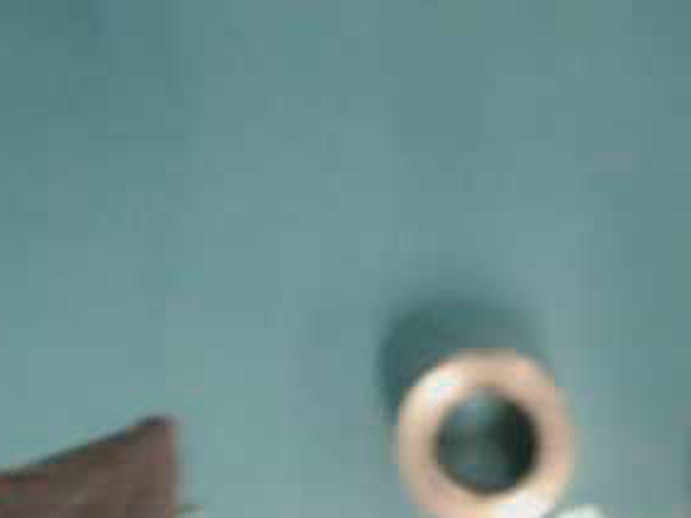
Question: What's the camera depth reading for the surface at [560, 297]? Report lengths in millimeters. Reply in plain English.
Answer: The camera is 219 mm from the surface at [560, 297].

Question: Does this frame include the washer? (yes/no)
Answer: Yes.

